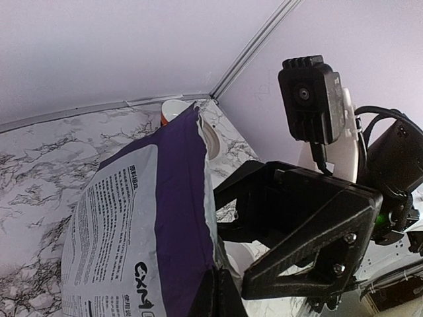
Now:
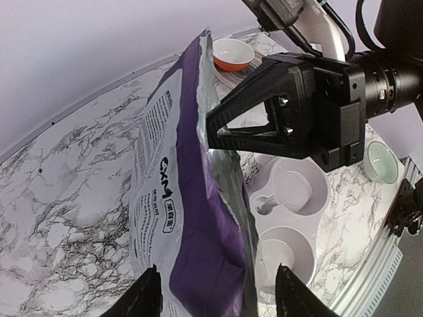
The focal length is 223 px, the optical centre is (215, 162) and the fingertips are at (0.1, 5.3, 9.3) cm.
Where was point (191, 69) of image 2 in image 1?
[180, 159]
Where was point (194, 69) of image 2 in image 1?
[186, 162]
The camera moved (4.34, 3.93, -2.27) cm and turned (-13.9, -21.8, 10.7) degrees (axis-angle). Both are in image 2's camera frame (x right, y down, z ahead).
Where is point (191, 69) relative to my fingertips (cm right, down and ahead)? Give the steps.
Same point in image 1: (180, 159)
Lens distortion: small
Corrected for the turn = (180, 159) rotated by (13.9, 21.8, -10.7) degrees = (261, 102)
Shift in x = 261 - 191 = 70 px
Pixels from centre = 261 - 215 = 46 px
Depth = (focal length * move right - pixels from centre * move ahead) / shift = (223 * 4.34 - 46 * (-2.27)) / 70 = (967.82 - (-104.42)) / 70 = 1072.24 / 70 = 15.3 cm
Right of the camera: about -1.8 cm
Down from the camera: about -6.8 cm
Offset = (right, down, depth) - fingertips = (-1.8, -6.8, 15.3) - (0.1, 5.3, 9.3) = (-1.9, -12.1, 6.0) cm
Would closing now pinch that exact spot? no
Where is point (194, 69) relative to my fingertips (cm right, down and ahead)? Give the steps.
Same point in image 1: (186, 162)
Lens distortion: small
Corrected for the turn = (186, 162) rotated by (13.9, 21.8, -10.7) degrees = (268, 103)
Shift in x = 268 - 194 = 74 px
Pixels from centre = 268 - 215 = 53 px
Depth = (focal length * move right - pixels from centre * move ahead) / shift = (223 * 4.34 - 53 * (-2.27)) / 74 = (967.82 - (-120.31)) / 74 = 1088.13 / 74 = 14.7 cm
Right of the camera: about -1.5 cm
Down from the camera: about -6.5 cm
Offset = (right, down, depth) - fingertips = (-1.5, -6.5, 14.7) - (0.1, 5.3, 9.3) = (-1.6, -11.8, 5.4) cm
Would closing now pinch that exact spot? no
